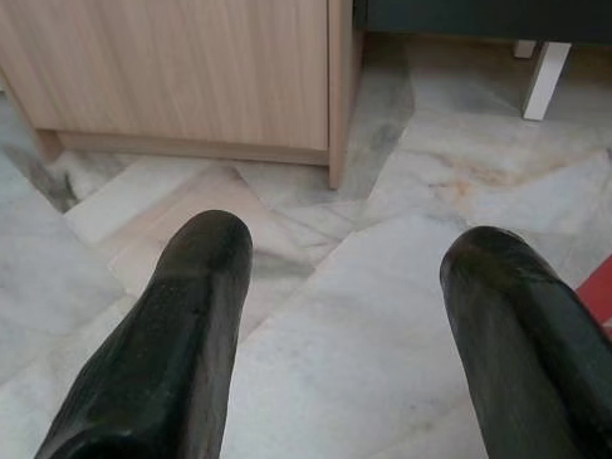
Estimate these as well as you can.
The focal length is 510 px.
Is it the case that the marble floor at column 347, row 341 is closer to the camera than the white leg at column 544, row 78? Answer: yep
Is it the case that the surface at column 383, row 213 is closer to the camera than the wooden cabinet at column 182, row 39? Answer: nope
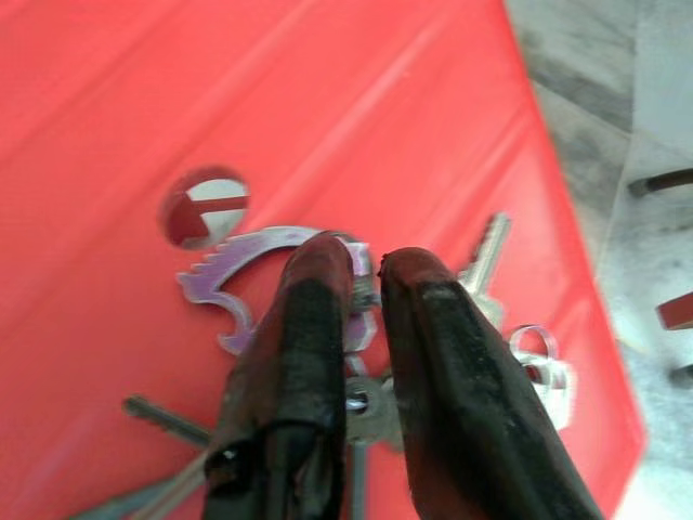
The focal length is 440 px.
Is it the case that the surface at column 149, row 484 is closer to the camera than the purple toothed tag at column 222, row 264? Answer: yep
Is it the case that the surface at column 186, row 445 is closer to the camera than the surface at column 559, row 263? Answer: yep
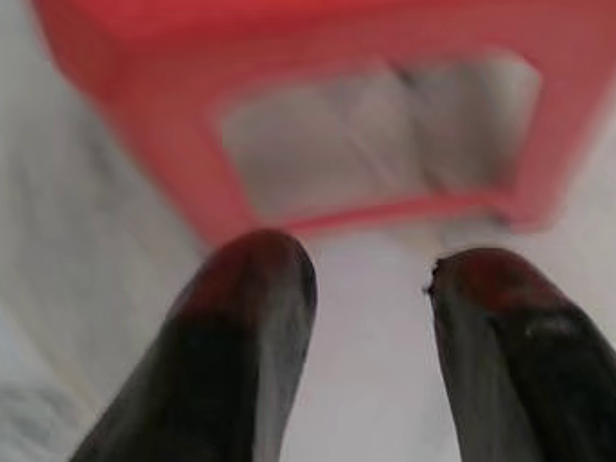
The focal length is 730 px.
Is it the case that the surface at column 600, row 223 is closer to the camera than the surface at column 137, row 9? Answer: nope
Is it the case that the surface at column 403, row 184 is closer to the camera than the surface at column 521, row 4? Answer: nope
